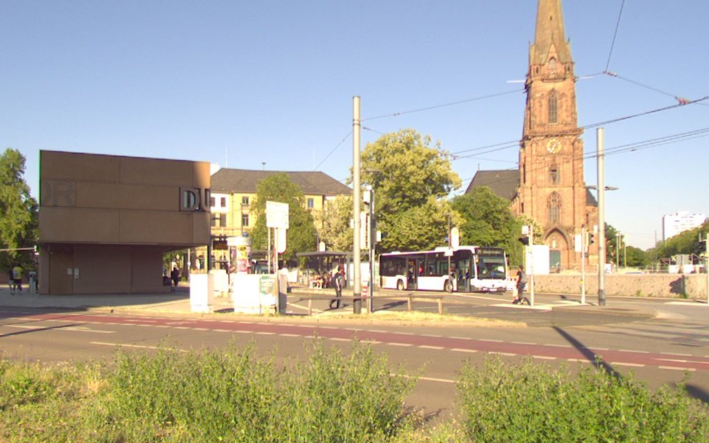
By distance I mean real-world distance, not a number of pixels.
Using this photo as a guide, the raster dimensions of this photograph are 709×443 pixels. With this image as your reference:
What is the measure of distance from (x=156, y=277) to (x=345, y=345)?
2838cm

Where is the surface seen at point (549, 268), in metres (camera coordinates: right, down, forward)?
(16.96, 4.01, 56.67)

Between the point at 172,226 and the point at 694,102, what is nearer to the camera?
the point at 694,102

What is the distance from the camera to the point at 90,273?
1426 inches

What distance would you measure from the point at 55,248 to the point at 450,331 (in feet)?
91.6

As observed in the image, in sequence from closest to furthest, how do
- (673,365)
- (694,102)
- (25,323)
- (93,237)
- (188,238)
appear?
1. (673,365)
2. (694,102)
3. (25,323)
4. (93,237)
5. (188,238)

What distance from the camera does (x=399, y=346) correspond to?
12.5m

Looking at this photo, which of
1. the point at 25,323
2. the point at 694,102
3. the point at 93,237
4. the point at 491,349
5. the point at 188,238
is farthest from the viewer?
the point at 188,238

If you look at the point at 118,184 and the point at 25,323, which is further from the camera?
the point at 118,184

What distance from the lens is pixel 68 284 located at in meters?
35.7

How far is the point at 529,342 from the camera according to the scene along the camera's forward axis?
13.3 metres

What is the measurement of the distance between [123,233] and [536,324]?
23361mm

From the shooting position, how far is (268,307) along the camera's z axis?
60.6 feet

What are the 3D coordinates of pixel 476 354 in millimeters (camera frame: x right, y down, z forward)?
(2172, 2329, 11514)

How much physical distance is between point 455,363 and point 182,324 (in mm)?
9616

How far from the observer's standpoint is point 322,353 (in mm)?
11584

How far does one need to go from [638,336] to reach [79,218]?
27.7m

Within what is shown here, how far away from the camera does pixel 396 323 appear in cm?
1691

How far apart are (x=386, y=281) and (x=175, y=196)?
18209mm

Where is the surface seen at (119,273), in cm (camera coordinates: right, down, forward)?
(-1404, 299, 3697)

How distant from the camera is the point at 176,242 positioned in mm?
35186

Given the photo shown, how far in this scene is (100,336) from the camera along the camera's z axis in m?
14.4

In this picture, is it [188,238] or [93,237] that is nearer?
[93,237]
